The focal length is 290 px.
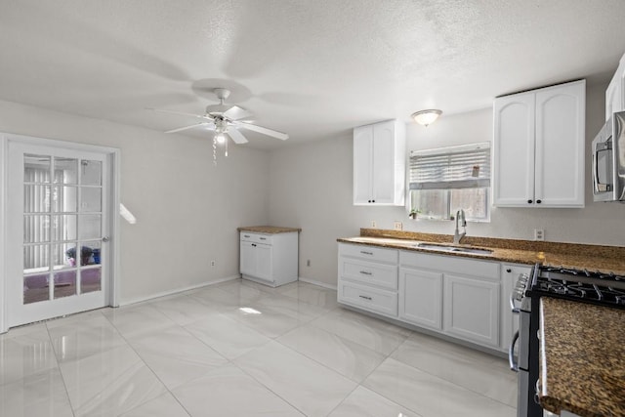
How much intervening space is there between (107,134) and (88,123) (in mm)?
216

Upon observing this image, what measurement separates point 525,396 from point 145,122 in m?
4.31

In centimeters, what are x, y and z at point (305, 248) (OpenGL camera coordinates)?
(-12, -68, -493)

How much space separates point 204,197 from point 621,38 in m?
4.68

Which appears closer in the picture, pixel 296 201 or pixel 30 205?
pixel 30 205

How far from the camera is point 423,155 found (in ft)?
11.9

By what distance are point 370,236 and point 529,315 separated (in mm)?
2690

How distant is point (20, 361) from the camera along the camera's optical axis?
95.3 inches

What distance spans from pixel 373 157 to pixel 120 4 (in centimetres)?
287

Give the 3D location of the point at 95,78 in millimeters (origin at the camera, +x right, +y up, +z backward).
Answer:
(-1792, 1071, -2396)

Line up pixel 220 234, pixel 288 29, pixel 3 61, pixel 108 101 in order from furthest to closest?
pixel 220 234 > pixel 108 101 > pixel 3 61 > pixel 288 29

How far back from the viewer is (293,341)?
9.30 feet

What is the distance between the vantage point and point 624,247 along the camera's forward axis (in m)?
2.44

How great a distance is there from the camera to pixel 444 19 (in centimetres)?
162

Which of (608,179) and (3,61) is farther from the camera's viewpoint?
(3,61)

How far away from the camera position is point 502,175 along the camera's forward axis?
275 centimetres

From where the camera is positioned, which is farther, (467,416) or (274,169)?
(274,169)

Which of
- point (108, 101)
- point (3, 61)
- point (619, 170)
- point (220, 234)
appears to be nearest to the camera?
point (619, 170)

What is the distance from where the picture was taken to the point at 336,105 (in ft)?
10.00

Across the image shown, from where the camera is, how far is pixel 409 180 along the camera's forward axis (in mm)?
3727

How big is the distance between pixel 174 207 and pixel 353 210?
2633mm

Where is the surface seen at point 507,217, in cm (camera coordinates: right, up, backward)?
(202, -9, -302)

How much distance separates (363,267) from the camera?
3465 millimetres
